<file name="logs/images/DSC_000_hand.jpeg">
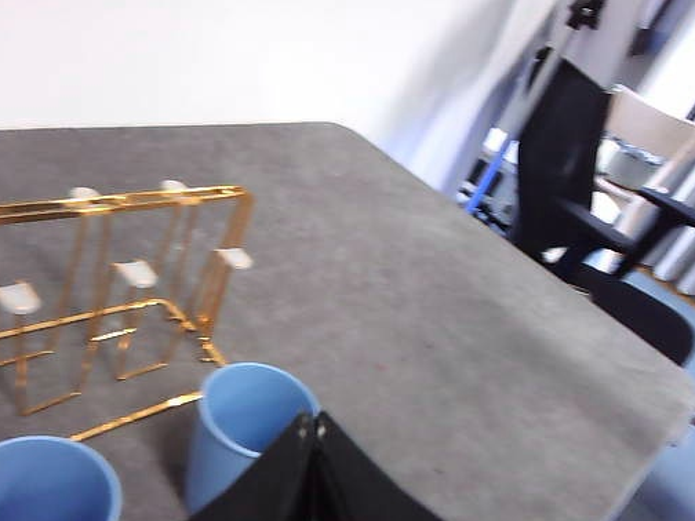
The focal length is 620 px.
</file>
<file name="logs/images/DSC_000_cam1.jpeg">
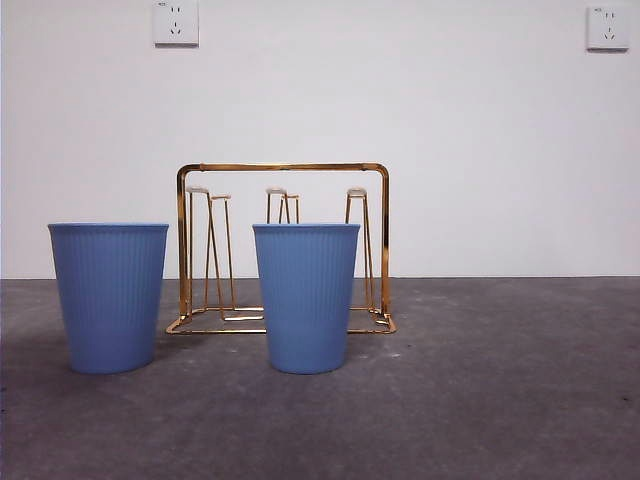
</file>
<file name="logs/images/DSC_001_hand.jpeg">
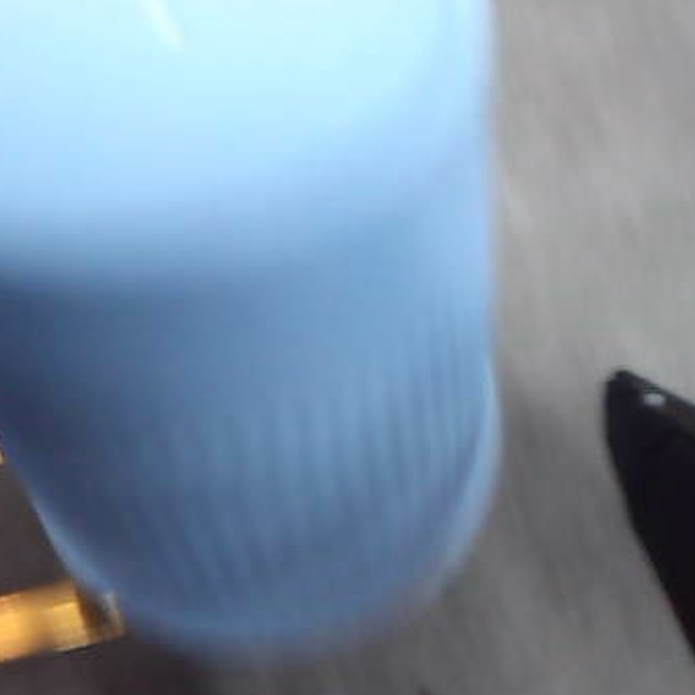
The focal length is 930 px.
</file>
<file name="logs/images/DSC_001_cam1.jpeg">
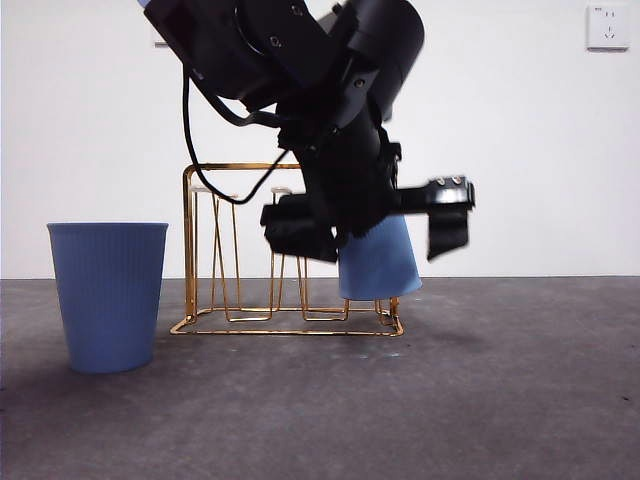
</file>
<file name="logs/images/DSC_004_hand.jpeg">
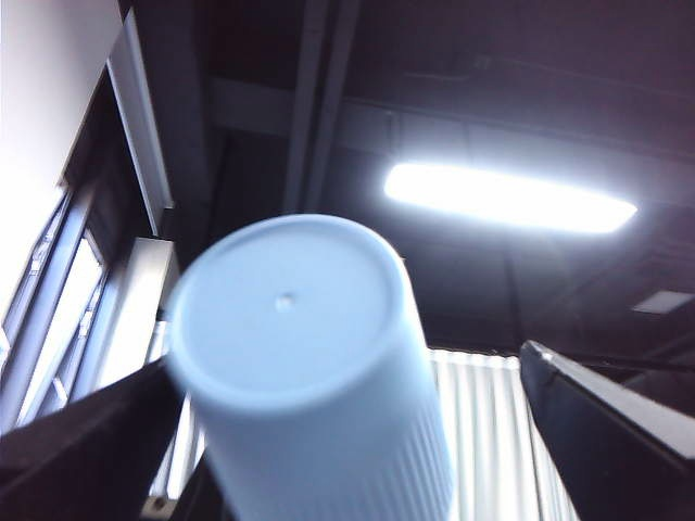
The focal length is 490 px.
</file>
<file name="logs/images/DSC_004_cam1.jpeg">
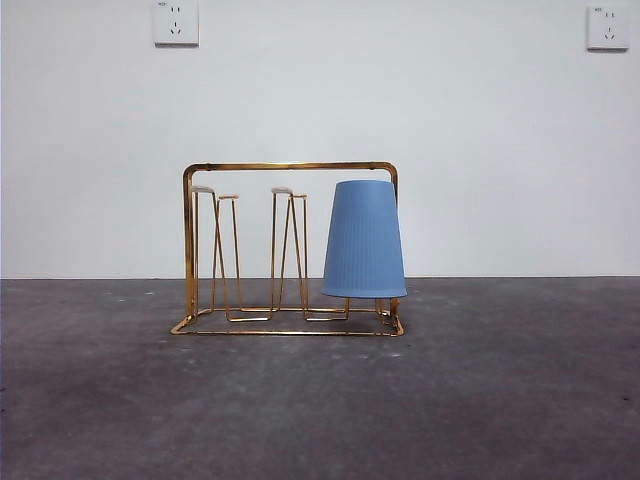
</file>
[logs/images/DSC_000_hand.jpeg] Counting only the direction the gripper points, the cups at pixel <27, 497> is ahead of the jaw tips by 17.8 centimeters.
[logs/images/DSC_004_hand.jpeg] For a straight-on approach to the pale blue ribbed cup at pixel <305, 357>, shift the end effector 0.9 centimeters to the left and 2.2 centimeters up.
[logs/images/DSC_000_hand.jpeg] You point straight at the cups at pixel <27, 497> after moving 16.0 centimeters to the left and 15.1 centimeters down.
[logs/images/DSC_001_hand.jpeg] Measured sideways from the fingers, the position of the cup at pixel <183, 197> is 1.0 centimeters to the left.
